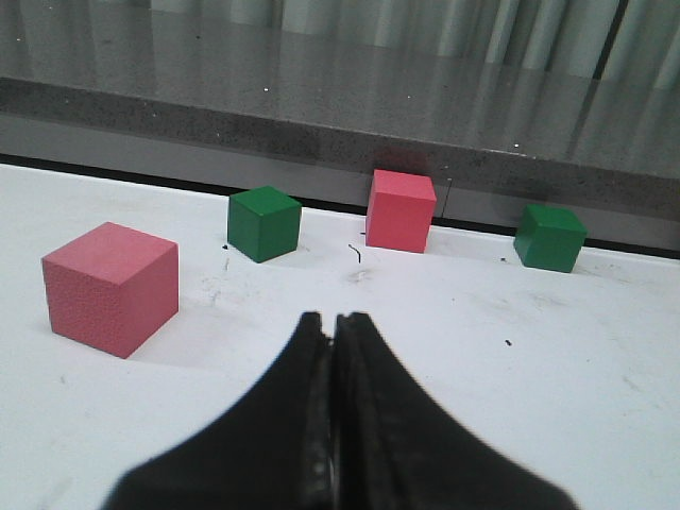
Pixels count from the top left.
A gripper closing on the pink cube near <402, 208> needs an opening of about 0.065 m.
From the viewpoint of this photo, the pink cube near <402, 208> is 0.502 m away.
